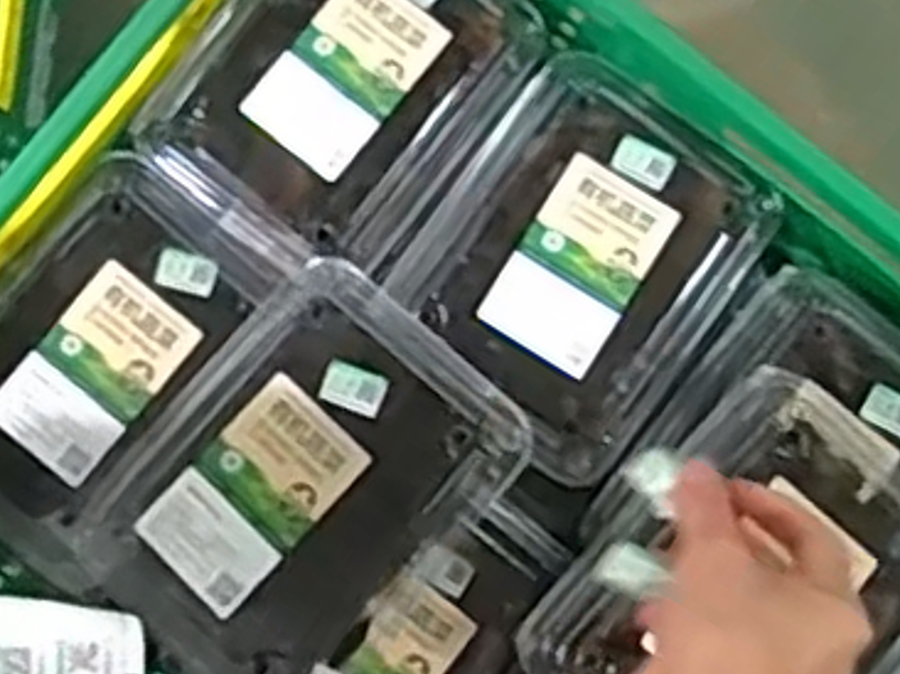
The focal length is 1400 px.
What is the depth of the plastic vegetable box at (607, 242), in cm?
66.8
